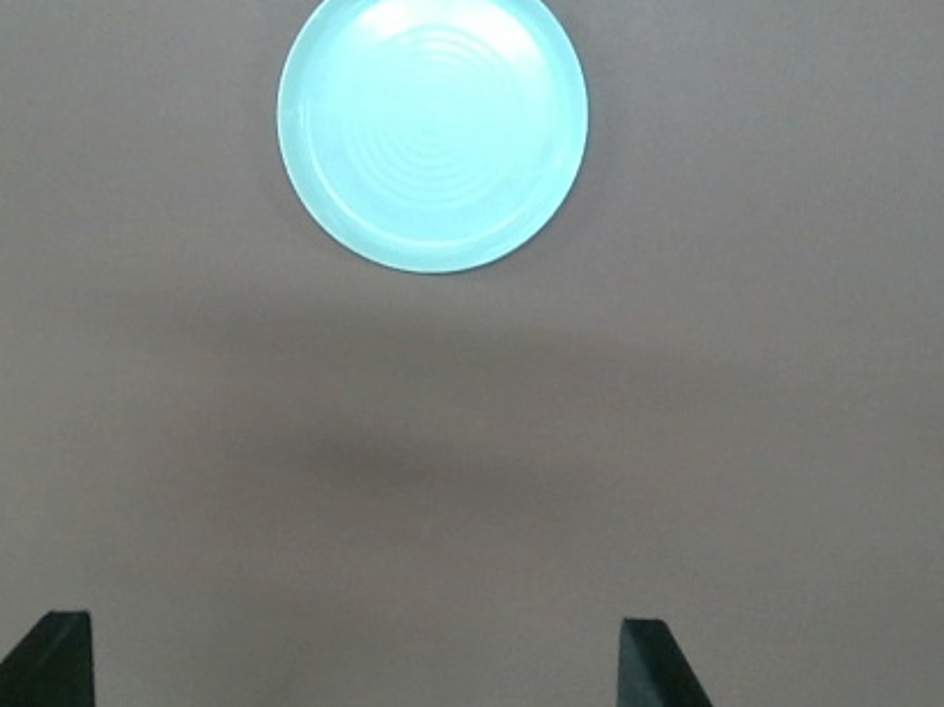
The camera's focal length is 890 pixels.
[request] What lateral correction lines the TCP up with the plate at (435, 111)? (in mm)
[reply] Right 23 mm.
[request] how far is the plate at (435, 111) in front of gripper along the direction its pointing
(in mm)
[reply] 389 mm.
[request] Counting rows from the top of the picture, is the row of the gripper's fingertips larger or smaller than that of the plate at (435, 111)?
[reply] Larger.
